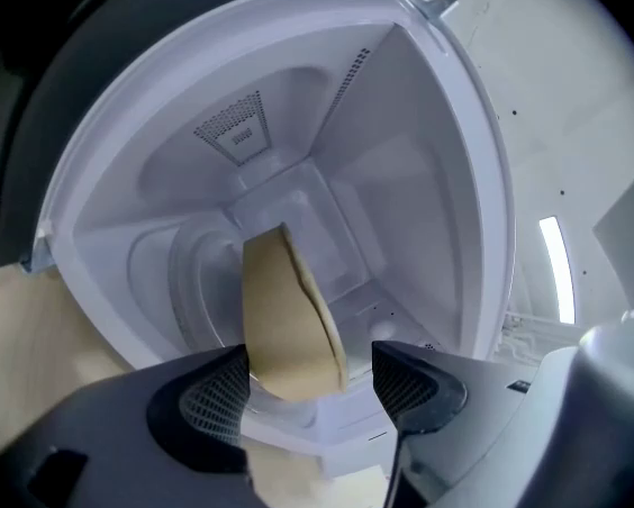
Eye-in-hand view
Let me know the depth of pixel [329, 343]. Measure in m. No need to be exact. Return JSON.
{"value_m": 0.08}
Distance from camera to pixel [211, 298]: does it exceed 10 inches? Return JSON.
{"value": false}
